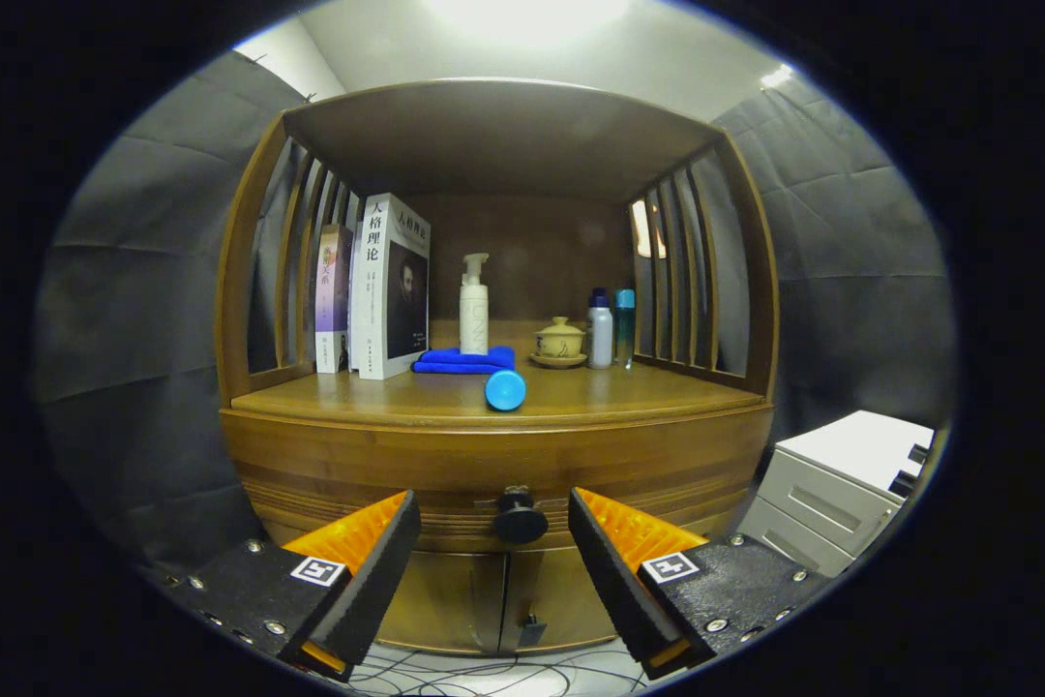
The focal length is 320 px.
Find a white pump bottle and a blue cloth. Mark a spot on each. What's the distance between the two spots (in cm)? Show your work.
White pump bottle: pixel (475, 342), depth ≈ 47.7 cm
Blue cloth: pixel (440, 361), depth ≈ 43.2 cm
Difference in the image plane ≈ 5.7 cm
Depth difference = 47.7 - 43.2 = 4.5 cm
Distance = sqrt(difference in the image plane^2 + depth difference^2) = sqrt(5.7^2 + 4.5^2) = 7.3 cm
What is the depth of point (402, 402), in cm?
27.0
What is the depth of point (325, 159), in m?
0.336
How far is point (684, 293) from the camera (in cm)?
41.2
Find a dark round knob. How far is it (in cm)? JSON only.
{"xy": [522, 524], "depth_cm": 18.0}
